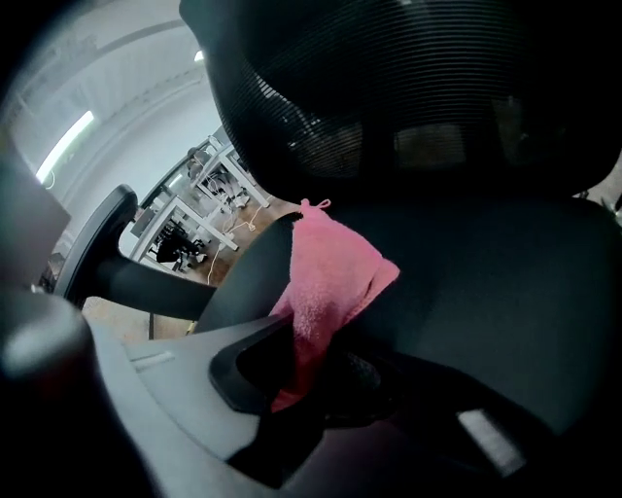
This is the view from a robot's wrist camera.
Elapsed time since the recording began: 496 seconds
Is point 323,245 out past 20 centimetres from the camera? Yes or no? No.
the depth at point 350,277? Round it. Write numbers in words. Ten centimetres.
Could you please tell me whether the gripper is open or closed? Closed on something
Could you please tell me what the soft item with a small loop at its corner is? A pink cloth
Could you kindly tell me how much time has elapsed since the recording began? 496 seconds have elapsed since the recording began.
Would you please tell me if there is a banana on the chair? No, there is no banana on the chair.
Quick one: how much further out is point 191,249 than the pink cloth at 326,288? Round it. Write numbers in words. One hundred sixty-three centimetres.
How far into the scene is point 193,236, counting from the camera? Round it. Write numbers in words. Two hundred sixteen centimetres.
